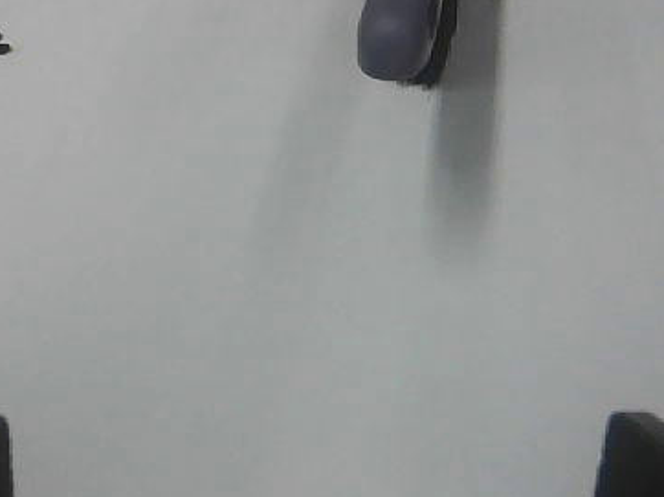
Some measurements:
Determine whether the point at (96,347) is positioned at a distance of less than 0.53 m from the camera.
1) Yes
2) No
1

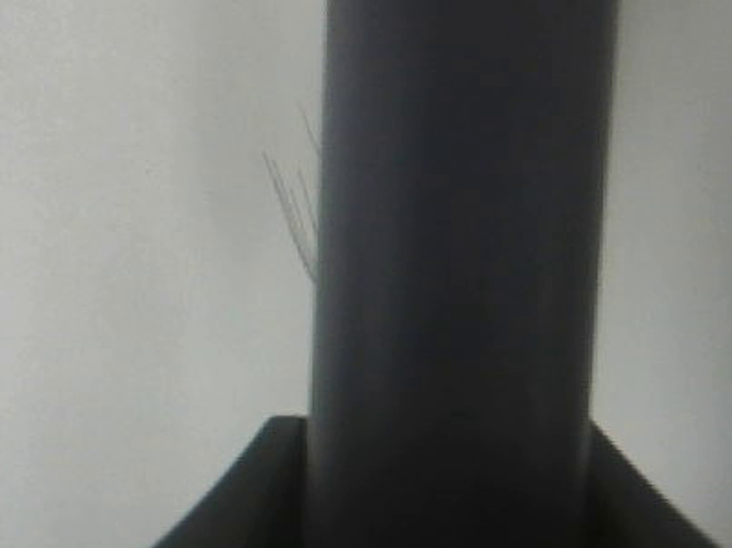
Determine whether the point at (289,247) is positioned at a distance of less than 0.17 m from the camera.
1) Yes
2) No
2

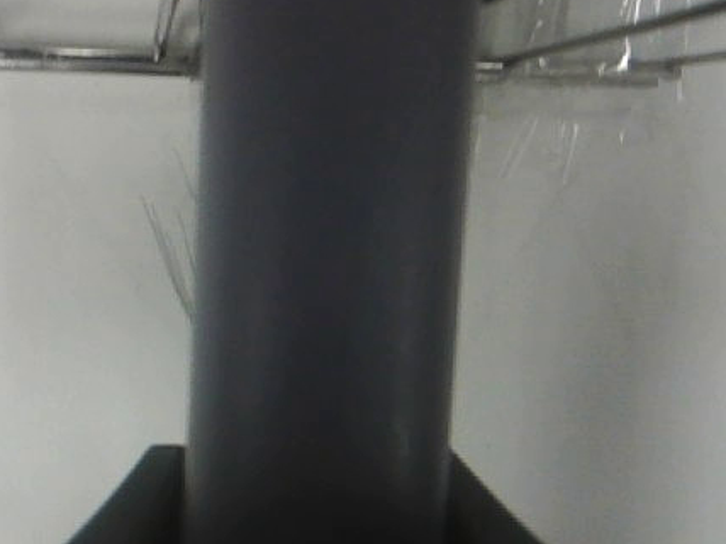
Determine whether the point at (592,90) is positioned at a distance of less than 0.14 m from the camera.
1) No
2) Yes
1

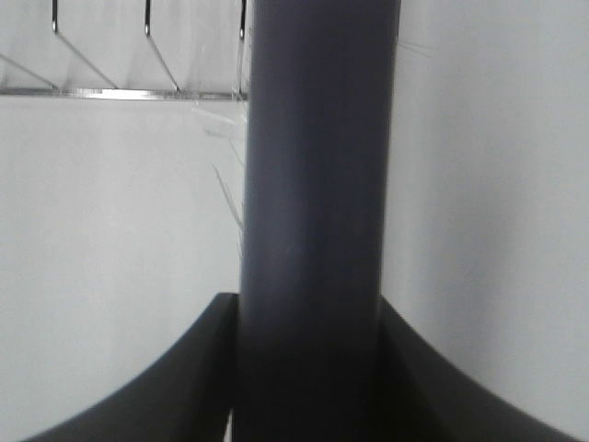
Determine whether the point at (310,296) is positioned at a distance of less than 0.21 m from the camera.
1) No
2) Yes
2

